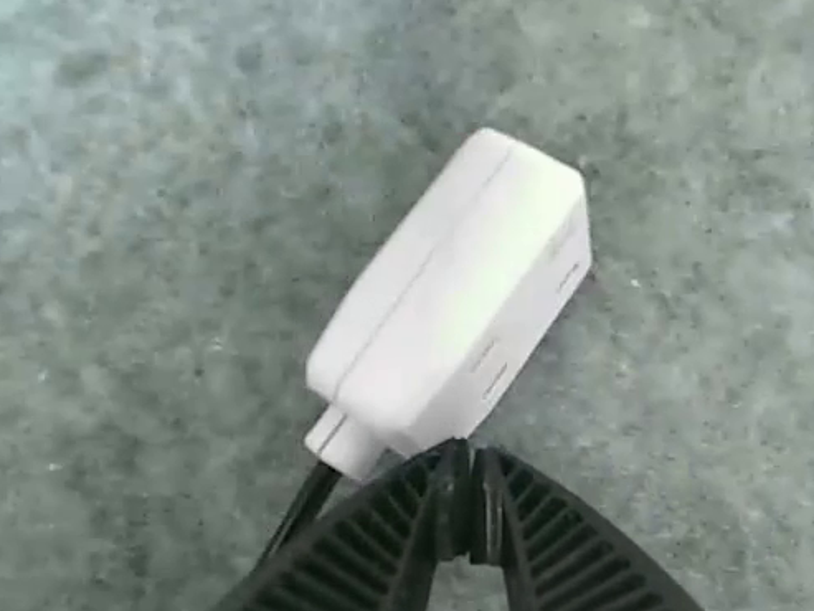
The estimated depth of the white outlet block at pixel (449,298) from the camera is 0.121 m.
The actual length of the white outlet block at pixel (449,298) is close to 0.064 m.
